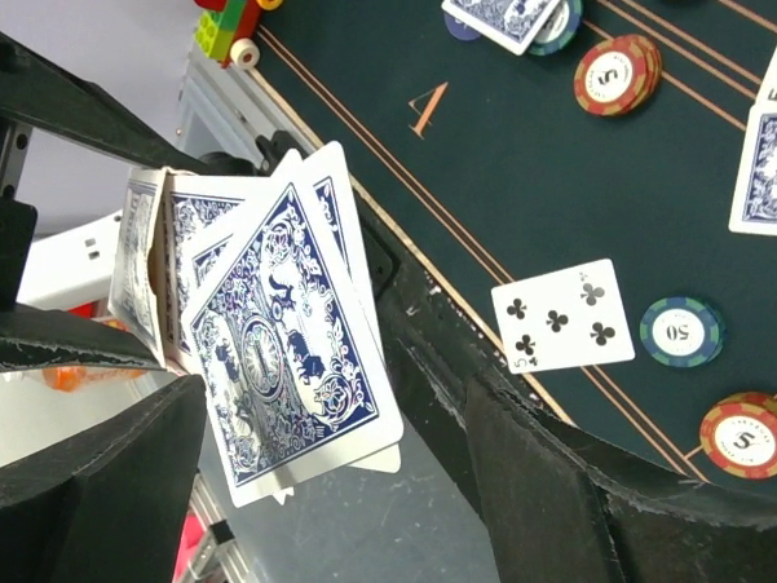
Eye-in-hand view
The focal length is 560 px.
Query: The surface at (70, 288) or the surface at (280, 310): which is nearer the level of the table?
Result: the surface at (70, 288)
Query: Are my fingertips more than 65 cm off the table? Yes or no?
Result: no
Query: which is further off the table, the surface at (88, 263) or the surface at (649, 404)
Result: the surface at (88, 263)
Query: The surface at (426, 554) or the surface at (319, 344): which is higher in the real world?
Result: the surface at (319, 344)
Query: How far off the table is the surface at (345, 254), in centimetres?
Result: 27.6 cm
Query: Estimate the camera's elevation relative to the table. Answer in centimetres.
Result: 35.2 cm
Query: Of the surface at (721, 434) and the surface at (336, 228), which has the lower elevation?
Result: the surface at (721, 434)
